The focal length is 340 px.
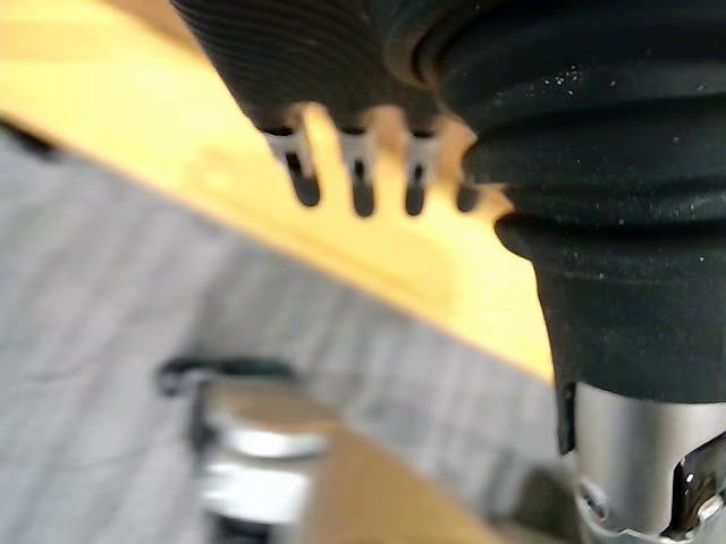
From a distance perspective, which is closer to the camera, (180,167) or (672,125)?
(672,125)

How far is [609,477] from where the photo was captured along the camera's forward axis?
0.368 ft

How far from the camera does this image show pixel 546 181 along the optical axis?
0.064 metres

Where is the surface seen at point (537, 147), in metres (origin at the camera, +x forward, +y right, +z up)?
(0.061, 0.029, 0.024)

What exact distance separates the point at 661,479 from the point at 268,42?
160 mm

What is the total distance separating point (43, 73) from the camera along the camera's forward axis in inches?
10.36

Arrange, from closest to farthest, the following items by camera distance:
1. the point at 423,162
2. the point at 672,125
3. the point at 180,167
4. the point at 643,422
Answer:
1. the point at 672,125
2. the point at 643,422
3. the point at 423,162
4. the point at 180,167

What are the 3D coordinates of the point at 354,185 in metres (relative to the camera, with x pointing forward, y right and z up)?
(0.154, -0.008, 0.044)

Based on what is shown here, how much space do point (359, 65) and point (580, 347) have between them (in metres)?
0.087

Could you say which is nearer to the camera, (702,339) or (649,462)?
(702,339)

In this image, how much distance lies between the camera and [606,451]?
0.104m

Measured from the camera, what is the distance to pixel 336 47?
0.250 feet

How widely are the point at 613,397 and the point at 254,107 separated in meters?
0.127

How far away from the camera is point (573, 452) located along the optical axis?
0.361ft

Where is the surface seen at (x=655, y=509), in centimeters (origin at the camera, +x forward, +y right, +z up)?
(10.8, 8.9, -7.2)

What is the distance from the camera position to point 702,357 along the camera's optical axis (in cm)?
8.0

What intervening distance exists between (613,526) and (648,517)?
0.046 ft

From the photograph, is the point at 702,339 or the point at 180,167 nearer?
the point at 702,339

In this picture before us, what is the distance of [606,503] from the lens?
11.8 centimetres

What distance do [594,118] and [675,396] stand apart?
77 millimetres

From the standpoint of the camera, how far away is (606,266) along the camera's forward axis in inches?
2.50

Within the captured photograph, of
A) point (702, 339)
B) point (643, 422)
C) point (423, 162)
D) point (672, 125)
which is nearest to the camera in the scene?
point (672, 125)

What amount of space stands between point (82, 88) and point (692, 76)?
0.376m
